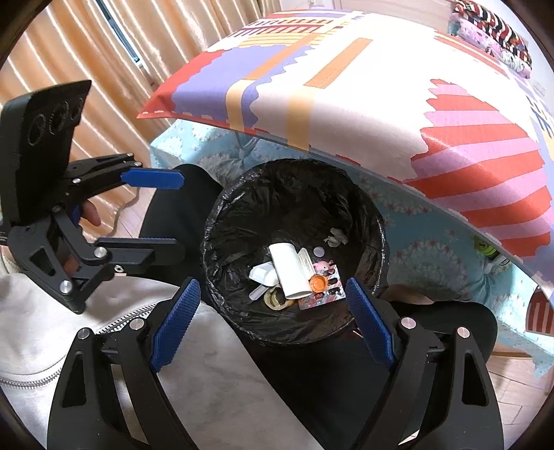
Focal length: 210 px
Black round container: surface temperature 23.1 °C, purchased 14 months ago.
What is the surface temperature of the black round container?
23.1 °C
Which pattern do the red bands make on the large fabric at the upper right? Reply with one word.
Stripes
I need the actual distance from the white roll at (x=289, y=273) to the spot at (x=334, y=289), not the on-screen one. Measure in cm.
8.0
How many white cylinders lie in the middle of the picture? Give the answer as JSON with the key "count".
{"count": 1}
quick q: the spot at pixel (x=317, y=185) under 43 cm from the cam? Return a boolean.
True
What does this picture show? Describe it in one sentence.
A black round container holding a white cylinder and a few small items sits among fabrics, with black gripper parts at the left and bottom of the view.
